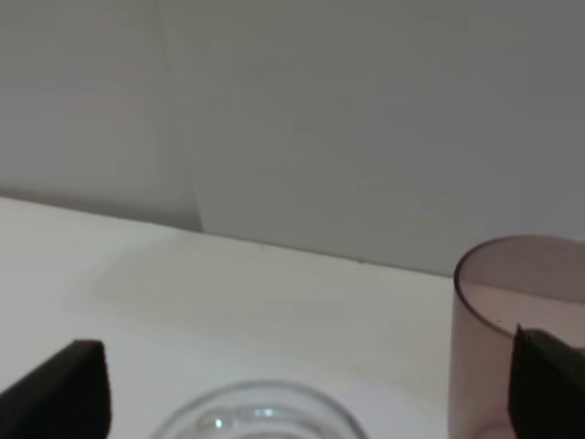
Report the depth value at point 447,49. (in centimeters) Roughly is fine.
34 centimeters.

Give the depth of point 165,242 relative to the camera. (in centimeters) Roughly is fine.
50 centimeters.

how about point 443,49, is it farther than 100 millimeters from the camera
Yes.

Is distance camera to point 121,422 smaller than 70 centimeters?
Yes.

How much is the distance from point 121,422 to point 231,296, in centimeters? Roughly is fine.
13 centimeters.

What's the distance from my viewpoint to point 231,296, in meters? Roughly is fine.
0.42 meters.

